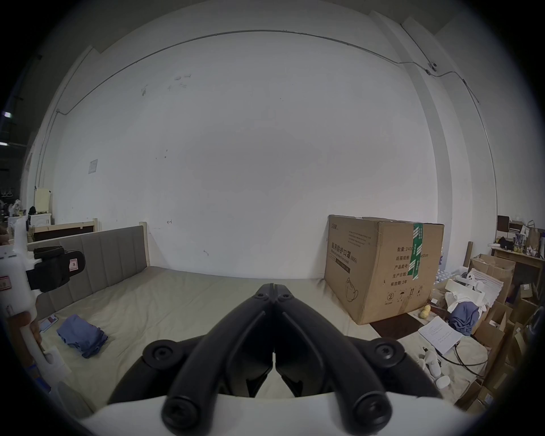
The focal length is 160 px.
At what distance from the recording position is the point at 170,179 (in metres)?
1.127

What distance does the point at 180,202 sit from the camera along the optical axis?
3.744ft

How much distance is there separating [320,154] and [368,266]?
877 mm

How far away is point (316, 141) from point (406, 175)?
95.3 centimetres

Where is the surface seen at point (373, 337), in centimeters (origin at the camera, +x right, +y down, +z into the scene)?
(42.9, 50.6, 47.4)

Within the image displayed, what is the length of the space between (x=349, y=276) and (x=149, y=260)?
156.1 centimetres

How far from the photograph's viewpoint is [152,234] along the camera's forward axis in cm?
114.6

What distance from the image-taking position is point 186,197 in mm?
1140

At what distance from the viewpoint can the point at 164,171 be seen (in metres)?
1.122

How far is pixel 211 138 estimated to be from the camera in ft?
3.661

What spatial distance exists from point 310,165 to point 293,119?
1.332ft

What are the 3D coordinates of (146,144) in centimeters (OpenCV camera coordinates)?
(-115.8, -68.0, 109.9)

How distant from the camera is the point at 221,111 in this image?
1102mm

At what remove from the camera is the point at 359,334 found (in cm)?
51.1

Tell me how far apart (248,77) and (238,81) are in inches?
4.04

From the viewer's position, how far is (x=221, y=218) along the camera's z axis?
115.5 centimetres

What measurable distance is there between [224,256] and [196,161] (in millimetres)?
764

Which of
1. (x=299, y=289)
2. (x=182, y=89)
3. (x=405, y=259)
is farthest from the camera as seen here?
(x=182, y=89)

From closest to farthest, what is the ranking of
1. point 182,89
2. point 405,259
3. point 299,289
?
point 405,259, point 299,289, point 182,89

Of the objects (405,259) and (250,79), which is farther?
(250,79)

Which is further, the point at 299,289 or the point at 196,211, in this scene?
the point at 196,211

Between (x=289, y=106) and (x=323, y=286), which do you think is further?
(x=289, y=106)

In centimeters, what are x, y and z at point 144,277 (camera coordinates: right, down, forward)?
(-93.5, 43.3, 89.2)
